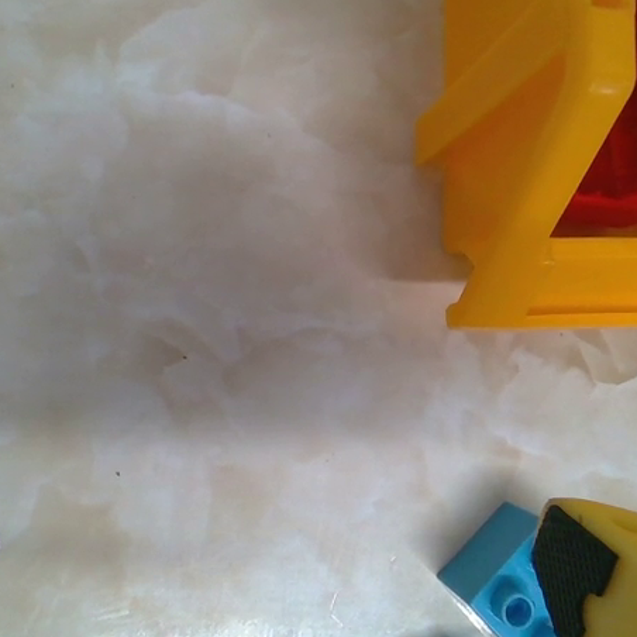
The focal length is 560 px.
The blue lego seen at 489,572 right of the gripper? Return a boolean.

true

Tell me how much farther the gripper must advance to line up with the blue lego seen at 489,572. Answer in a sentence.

The remaining forward travel before the fingers are even with the blue lego seen at 489,572 is 3 cm.

